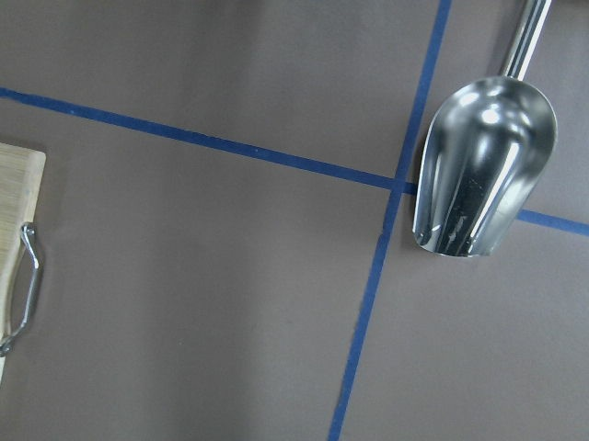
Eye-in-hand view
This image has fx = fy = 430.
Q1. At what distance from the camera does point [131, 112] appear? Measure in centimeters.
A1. Approx. 36.7 cm.

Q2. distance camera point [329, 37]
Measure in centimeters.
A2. Approx. 36.4 cm.

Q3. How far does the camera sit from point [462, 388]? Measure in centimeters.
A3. Approx. 37.6 cm.

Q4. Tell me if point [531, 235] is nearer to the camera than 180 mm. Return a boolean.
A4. False

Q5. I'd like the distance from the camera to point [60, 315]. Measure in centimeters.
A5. Approx. 37.3 cm.

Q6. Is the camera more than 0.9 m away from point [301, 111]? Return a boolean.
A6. False

